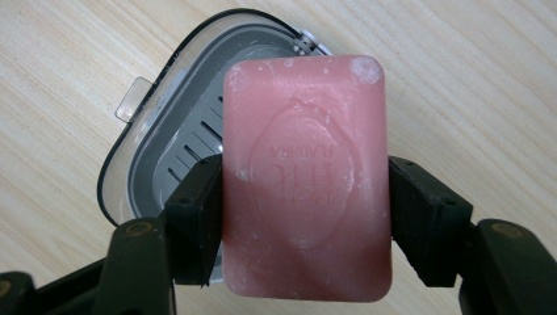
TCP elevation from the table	0.07 m
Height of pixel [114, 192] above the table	0.00 m
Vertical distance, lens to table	0.18 m
